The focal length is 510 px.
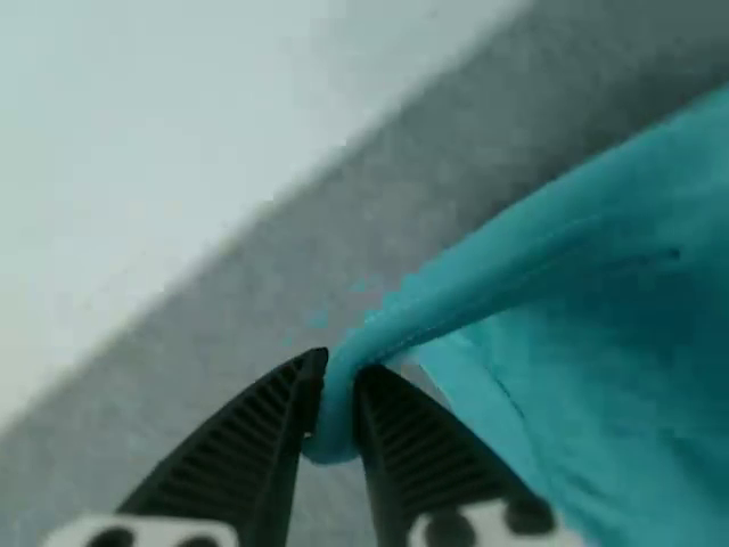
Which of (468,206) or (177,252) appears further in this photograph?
(177,252)

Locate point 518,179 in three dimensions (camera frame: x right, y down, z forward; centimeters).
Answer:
(8.4, -5.2, 27.8)

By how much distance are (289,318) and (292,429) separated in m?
0.229

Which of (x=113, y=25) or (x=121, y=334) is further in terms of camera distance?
(x=121, y=334)

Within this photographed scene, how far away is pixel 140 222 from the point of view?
1.065 ft

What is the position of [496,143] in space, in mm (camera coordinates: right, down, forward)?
(75, -75, 292)

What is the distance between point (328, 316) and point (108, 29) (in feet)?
0.613

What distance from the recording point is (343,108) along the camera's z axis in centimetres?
30.9

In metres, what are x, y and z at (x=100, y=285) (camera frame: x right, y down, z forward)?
(-0.181, 0.007, 0.356)

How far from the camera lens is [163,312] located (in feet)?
1.311

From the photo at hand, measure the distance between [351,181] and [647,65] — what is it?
0.176m

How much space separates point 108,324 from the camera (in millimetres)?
390

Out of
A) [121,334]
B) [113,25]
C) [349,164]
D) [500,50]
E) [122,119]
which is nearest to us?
[113,25]

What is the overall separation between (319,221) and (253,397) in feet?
0.795

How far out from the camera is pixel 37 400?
43.6 cm

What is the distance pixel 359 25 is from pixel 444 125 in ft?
0.253

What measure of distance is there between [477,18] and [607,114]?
0.094 meters

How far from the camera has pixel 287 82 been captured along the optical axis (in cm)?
28.5

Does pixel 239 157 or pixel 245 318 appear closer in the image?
pixel 239 157

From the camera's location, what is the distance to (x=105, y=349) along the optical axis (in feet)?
1.350

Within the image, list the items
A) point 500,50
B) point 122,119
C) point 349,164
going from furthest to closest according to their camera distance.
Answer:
point 349,164, point 500,50, point 122,119

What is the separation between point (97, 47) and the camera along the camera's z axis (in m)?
0.242

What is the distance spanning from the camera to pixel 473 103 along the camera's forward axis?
30.8 centimetres
